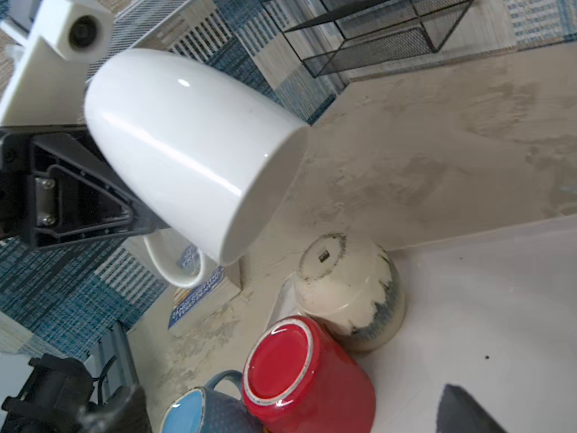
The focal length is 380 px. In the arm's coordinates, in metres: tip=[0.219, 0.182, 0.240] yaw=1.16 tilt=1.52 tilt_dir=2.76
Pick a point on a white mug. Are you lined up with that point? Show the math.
White mug: pixel (200, 143)
Where the gripper would land, going straight down: below the picture
Gap right in the picture ~ -0.016 m
Gap up in the picture ~ 0.095 m
Picture right, in the arm's axes = (cos(yaw), sin(yaw)) = (cos(1.16), sin(1.16)) = (0.399, 0.917)
Picture up, in the arm's axes = (-sin(yaw), cos(yaw)) = (-0.917, 0.399)
Move = gap right * picture right + gap up * picture up = -0.016 * (0.399, 0.917) + 0.095 * (-0.917, 0.399) = (-0.093, 0.023) m
Target = tip + move = (0.219, 0.182) + (-0.093, 0.023) = (0.126, 0.205) m
Distance to move = sqrt((-0.093)**2 + 0.023**2) = 0.096 m
Lined up (within 0.02 m)? 0.096 >= 0.02, so no
